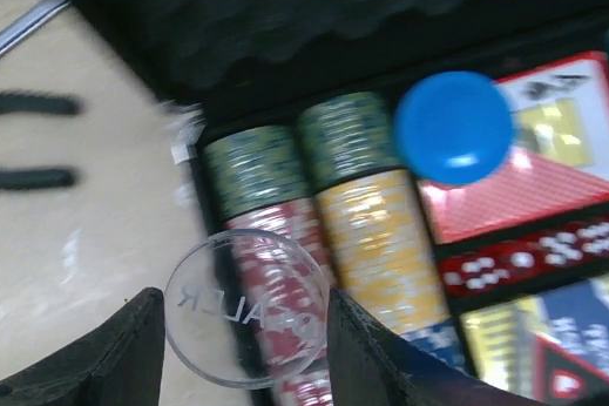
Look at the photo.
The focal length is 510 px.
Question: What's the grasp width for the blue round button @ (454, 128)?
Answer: 5.1 cm wide.

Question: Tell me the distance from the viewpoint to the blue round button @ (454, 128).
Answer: 21.9 cm, roughly.

